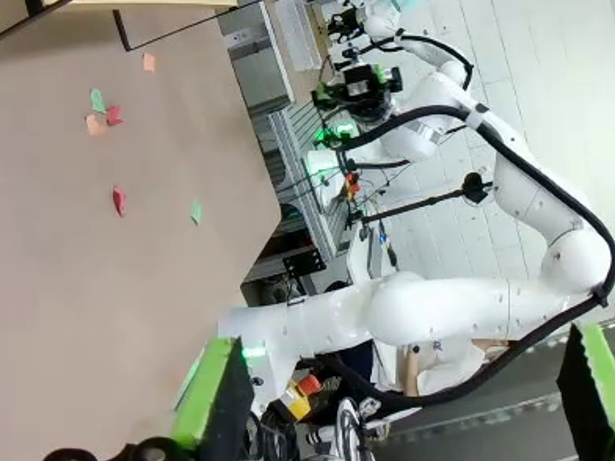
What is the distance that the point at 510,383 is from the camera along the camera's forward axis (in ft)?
12.373

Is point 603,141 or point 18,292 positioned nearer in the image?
point 18,292

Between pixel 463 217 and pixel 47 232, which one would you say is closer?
pixel 47 232

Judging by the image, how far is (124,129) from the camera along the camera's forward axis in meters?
0.653

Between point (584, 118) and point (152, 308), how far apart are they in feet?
11.614

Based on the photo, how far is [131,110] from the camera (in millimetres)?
677

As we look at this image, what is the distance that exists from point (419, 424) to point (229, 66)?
329.3 centimetres

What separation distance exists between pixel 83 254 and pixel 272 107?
1633 mm

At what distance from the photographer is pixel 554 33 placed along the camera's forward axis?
3.267 meters

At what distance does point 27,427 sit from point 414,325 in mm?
650

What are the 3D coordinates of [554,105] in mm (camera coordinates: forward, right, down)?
(3437, 1623, -816)

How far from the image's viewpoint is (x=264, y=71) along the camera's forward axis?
11.584 feet

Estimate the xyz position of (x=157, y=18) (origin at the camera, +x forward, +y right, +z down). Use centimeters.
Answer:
(79.8, -23.2, -31.5)

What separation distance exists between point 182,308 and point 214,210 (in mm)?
204

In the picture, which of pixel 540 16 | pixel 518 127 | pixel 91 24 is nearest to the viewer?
pixel 91 24

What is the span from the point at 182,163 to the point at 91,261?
28.1 cm

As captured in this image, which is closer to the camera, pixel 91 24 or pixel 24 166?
pixel 24 166

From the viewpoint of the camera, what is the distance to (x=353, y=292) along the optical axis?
1017 millimetres

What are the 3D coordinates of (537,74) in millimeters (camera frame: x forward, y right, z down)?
(3392, 1489, -1012)

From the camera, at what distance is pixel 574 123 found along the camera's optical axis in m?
3.450

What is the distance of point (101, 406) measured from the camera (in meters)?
0.487

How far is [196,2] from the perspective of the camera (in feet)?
1.708

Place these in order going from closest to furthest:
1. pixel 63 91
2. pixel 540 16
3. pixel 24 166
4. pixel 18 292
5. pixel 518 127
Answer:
pixel 18 292, pixel 24 166, pixel 63 91, pixel 540 16, pixel 518 127
